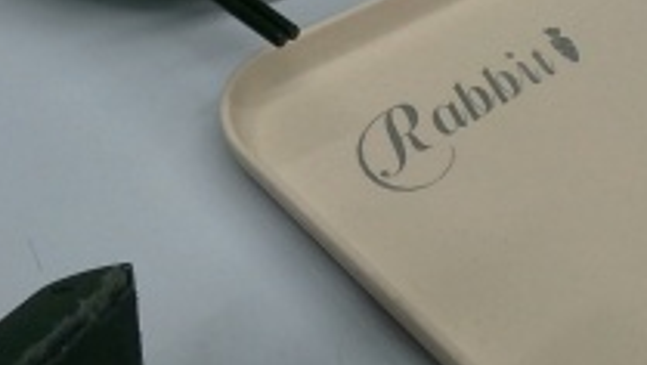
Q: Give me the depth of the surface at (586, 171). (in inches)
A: Roughly 8 inches.
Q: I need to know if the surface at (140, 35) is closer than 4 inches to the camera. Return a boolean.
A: false
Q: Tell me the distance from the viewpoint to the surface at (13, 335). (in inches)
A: Depth: 3 inches.
